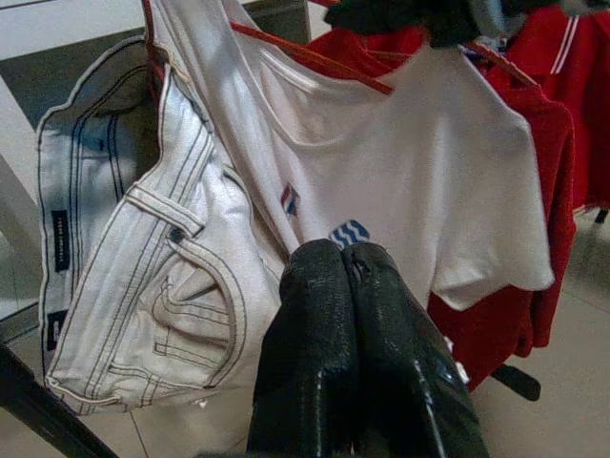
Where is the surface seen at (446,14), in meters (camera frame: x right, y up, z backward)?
(0.080, 0.122, -0.217)

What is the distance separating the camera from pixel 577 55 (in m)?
0.447

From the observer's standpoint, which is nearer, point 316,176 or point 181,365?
point 181,365

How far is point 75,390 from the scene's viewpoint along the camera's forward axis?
21.8 centimetres

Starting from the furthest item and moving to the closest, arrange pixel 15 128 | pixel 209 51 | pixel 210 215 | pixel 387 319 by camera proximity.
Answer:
pixel 15 128
pixel 209 51
pixel 210 215
pixel 387 319

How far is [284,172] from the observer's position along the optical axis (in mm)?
377

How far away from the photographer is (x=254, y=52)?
0.330m

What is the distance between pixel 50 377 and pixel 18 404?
0.204 feet

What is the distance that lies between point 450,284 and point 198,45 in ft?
0.961

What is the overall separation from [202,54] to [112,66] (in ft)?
0.243

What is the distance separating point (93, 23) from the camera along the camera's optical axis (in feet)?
1.976

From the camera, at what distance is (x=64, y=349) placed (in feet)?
0.700

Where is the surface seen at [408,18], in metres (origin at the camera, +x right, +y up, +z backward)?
(0.060, 0.124, -0.225)

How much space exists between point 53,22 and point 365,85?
0.531m

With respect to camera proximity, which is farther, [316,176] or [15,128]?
[15,128]

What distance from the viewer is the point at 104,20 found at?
60.8 centimetres

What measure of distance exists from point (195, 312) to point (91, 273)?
59mm

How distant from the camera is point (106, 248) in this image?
207 millimetres

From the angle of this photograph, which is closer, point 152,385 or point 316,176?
point 152,385

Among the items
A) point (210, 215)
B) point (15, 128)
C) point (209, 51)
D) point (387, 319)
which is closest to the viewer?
point (387, 319)

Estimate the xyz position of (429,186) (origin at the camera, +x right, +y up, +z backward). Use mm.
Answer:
(103, 36, -322)

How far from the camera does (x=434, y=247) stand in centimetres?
34.4

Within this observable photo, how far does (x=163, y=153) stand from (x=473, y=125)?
0.225 metres
